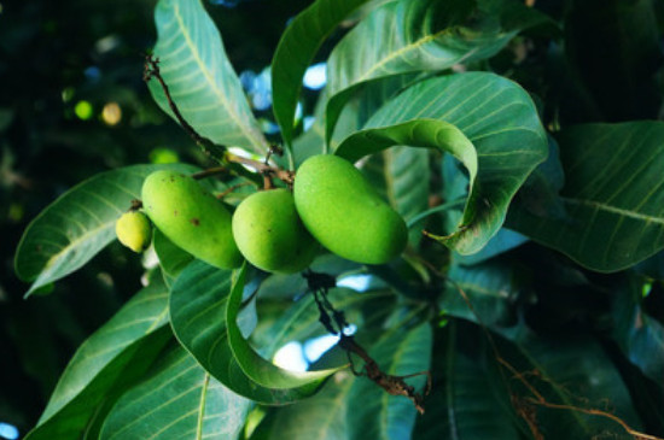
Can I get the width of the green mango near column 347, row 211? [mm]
50mm
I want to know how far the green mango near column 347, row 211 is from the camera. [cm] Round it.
66cm
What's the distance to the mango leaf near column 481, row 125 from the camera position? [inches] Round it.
28in
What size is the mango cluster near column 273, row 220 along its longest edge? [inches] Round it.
8in
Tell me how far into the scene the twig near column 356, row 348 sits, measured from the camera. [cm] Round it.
78cm
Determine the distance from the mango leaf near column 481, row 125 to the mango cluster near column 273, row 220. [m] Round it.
0.16m
